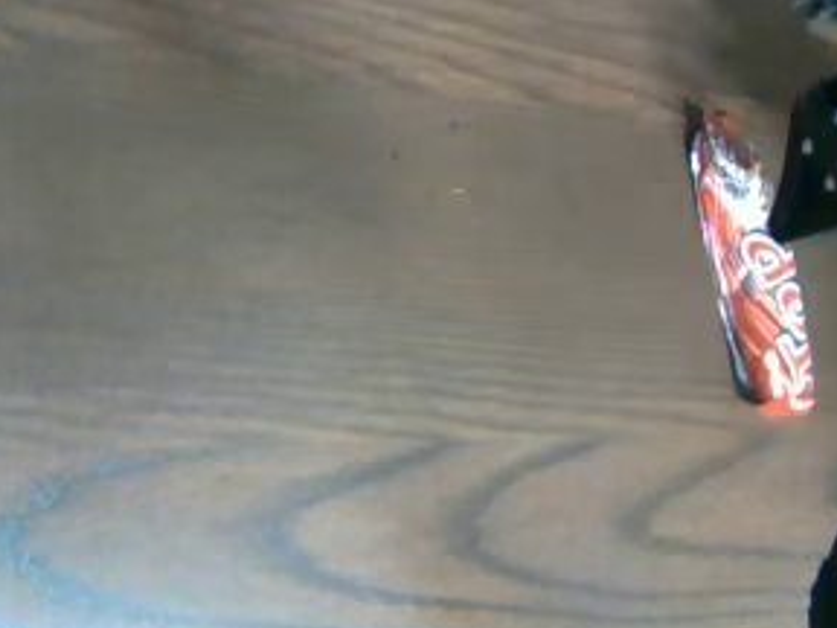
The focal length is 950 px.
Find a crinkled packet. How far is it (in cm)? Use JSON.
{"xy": [751, 260], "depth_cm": 52.0}
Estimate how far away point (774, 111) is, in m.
0.579
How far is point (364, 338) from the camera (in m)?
0.460
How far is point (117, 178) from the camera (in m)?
0.439
